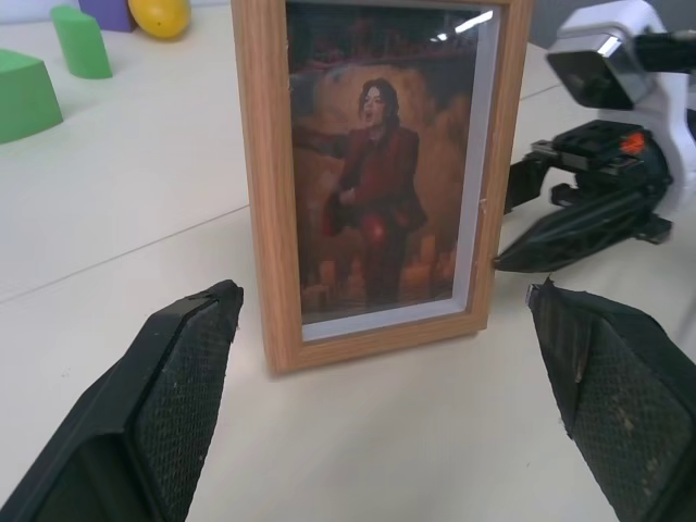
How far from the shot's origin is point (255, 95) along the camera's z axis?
164mm

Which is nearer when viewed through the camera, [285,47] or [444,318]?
[285,47]

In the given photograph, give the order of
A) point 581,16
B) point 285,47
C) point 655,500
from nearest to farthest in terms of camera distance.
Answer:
point 655,500 < point 285,47 < point 581,16

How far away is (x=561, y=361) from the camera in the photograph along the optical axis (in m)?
0.09

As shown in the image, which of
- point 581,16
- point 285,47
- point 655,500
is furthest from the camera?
point 581,16

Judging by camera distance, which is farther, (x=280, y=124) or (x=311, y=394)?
(x=311, y=394)

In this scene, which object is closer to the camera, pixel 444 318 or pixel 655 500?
pixel 655 500

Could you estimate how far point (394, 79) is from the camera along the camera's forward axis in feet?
0.62

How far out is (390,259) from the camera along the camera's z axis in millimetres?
225

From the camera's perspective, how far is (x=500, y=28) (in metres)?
0.19

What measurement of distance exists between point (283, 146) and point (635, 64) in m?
0.18

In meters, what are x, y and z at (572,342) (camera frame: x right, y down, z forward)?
(0.044, 0.016, 0.083)

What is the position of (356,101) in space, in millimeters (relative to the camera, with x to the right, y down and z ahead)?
(3, -70, 187)

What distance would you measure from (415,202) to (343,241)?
4.2 centimetres

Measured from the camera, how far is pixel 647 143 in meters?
0.23

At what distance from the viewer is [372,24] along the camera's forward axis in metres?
0.17

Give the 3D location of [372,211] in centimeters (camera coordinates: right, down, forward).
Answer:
(1.2, -2.5, 21.1)

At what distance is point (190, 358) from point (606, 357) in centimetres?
7.1

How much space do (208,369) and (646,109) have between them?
25.9 cm

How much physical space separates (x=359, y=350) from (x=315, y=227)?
73mm

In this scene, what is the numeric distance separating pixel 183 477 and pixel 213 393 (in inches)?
0.74

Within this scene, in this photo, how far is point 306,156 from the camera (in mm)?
187

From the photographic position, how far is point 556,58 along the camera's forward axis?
22.7cm
